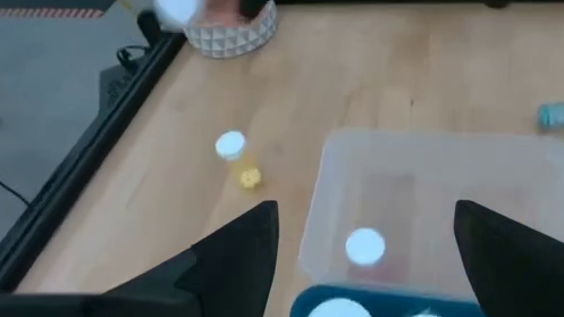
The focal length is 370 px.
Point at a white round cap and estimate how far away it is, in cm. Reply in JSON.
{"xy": [367, 242], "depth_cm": 24.7}
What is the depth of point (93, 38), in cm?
222.8
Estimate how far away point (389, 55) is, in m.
0.454
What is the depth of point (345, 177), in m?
0.351
